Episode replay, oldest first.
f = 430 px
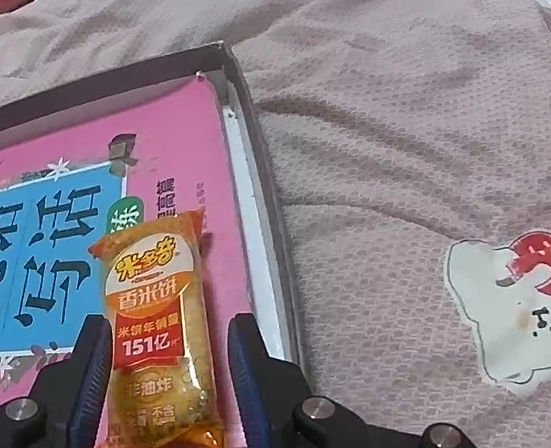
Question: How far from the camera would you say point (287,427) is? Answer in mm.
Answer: 77 mm

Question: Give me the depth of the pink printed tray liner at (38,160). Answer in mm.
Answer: 240 mm

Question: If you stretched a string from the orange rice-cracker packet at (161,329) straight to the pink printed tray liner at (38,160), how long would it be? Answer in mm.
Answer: 171 mm

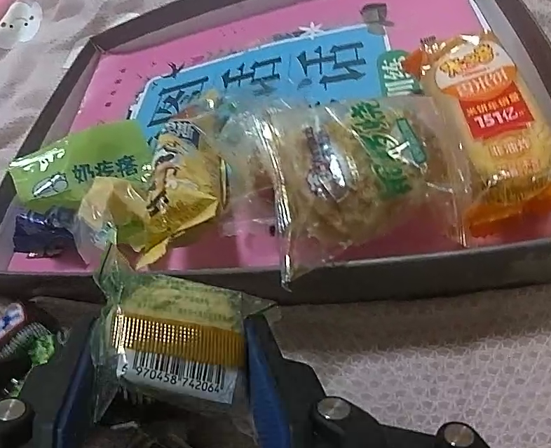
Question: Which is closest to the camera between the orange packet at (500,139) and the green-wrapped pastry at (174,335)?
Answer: The green-wrapped pastry

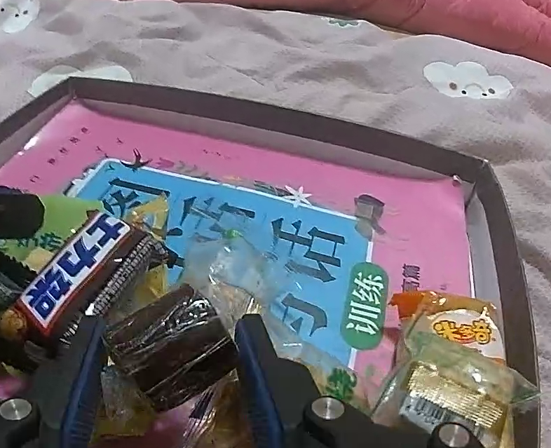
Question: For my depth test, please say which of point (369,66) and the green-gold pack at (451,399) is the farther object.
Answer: Point (369,66)

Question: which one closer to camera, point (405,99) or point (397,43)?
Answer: Point (405,99)

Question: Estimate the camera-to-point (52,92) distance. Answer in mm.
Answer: 264 mm

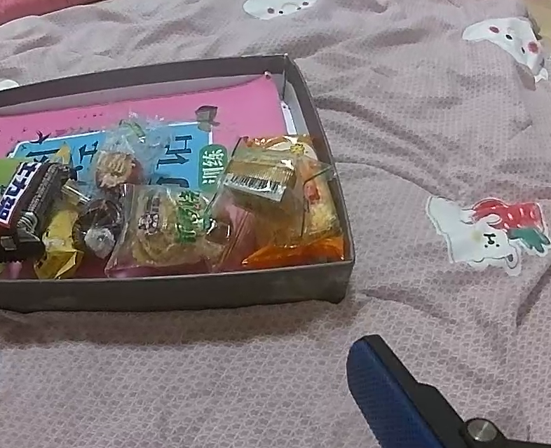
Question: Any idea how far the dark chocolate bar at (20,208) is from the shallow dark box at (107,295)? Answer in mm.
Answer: 68 mm

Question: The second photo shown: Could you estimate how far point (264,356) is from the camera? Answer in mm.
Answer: 97 mm

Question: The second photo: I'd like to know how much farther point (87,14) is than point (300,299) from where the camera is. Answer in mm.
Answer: 253 mm

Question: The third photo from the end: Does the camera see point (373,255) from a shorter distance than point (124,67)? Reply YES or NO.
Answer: YES

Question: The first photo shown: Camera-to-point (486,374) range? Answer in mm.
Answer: 133 mm

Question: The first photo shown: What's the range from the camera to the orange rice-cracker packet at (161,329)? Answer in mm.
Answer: 134 mm

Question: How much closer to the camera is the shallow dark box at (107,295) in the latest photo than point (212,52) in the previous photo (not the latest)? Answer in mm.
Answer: 189 mm

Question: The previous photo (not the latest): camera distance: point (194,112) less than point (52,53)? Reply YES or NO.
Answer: YES

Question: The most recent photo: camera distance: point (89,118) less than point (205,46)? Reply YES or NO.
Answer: YES

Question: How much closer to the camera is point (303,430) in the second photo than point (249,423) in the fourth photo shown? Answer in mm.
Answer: 95 mm

